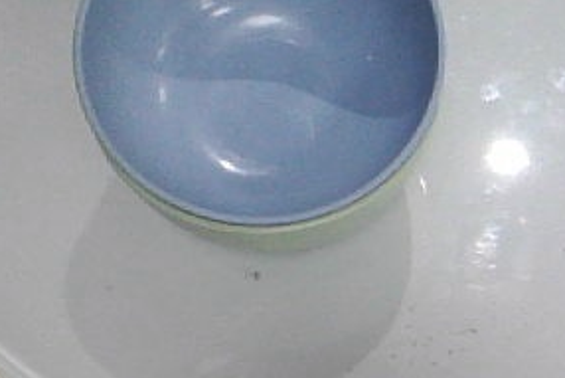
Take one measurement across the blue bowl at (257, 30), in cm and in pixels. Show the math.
Physical size ≈ 13.4 cm
Opposite edges: (76, 54), (439, 54)
Apparent size = 439 - 76 = 363 px
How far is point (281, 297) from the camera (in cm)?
39.7
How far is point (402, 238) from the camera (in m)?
0.409
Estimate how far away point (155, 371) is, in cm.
38.3
